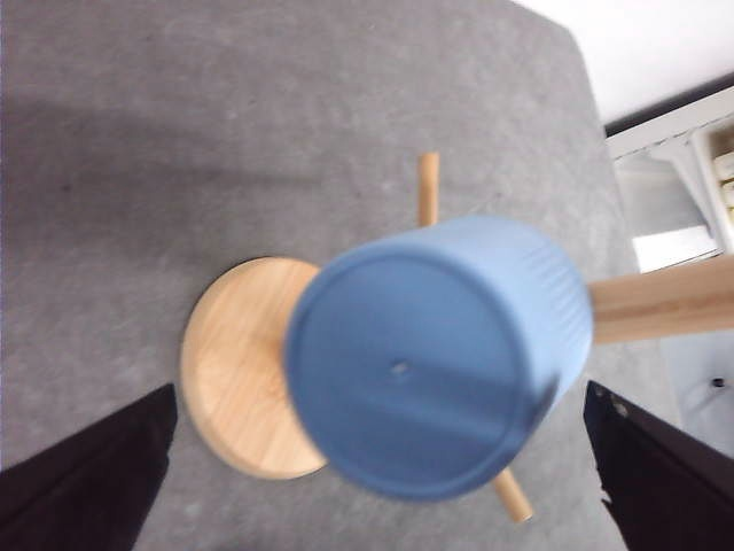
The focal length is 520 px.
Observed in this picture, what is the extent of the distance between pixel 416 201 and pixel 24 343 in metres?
0.341

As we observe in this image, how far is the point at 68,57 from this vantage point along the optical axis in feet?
1.031

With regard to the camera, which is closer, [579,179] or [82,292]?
[82,292]

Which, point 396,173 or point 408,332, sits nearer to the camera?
point 408,332

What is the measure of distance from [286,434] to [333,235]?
16.2 centimetres

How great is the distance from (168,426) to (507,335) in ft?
0.231

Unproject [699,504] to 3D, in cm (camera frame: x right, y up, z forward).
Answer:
(4.9, -3.5, 8.0)

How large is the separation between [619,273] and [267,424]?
646 mm

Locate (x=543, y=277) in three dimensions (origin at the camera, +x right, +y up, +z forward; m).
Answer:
(0.047, -0.001, 0.152)

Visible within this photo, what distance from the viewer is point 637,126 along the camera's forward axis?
1488 millimetres

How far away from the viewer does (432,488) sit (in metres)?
0.111

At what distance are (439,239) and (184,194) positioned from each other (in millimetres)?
272

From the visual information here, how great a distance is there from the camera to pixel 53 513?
0.250 ft

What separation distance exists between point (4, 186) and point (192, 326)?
0.125 meters

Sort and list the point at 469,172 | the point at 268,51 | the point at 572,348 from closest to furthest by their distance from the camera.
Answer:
the point at 572,348 < the point at 268,51 < the point at 469,172

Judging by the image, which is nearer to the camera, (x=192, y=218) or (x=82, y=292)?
(x=82, y=292)

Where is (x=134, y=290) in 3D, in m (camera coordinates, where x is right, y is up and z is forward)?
(-0.148, -0.010, 0.314)

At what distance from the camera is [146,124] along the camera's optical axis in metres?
0.339

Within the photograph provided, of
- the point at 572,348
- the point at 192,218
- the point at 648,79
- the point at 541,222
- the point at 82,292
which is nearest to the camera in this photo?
the point at 572,348

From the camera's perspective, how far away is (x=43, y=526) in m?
0.074

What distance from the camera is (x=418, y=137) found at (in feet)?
1.747

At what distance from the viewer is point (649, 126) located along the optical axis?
57.68 inches

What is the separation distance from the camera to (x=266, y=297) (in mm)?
361
